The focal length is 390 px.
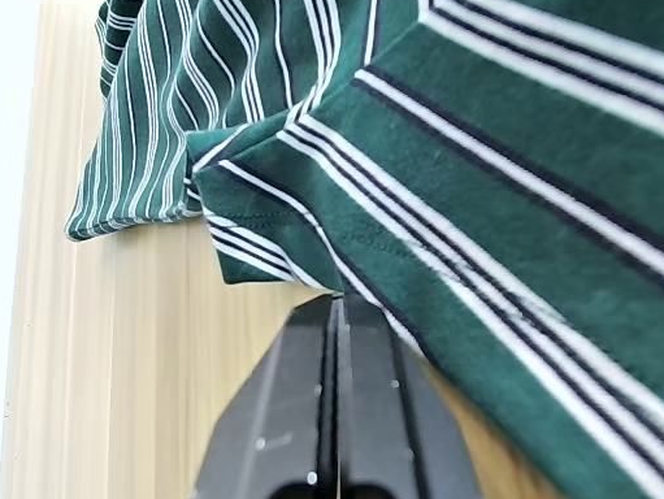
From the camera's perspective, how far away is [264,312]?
120 millimetres

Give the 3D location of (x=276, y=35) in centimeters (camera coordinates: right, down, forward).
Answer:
(-1.8, -6.7, 12.5)

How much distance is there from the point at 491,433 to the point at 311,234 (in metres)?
0.063

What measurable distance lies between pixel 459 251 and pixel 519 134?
0.024m

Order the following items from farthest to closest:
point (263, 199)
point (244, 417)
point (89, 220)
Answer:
point (89, 220)
point (263, 199)
point (244, 417)

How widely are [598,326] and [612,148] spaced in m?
0.030

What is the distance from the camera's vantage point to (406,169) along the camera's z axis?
0.086 metres

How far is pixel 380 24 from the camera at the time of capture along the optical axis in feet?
0.301

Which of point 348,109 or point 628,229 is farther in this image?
point 348,109

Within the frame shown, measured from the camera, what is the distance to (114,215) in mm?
234

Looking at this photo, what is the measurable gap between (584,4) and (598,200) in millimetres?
31

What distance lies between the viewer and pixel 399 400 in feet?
0.208

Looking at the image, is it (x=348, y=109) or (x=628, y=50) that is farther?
(x=348, y=109)

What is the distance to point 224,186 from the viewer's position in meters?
0.117

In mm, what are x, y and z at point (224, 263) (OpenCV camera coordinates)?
(-34, 4, 124)

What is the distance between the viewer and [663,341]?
0.064m

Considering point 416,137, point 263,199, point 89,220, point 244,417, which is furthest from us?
point 89,220

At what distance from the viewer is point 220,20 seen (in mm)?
144

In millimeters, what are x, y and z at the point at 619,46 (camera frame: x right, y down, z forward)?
(47, -33, 65)

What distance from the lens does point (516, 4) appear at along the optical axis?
6.8cm

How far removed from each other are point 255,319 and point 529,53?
0.098 metres

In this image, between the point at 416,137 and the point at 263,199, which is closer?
the point at 416,137

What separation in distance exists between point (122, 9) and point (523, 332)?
0.986 feet
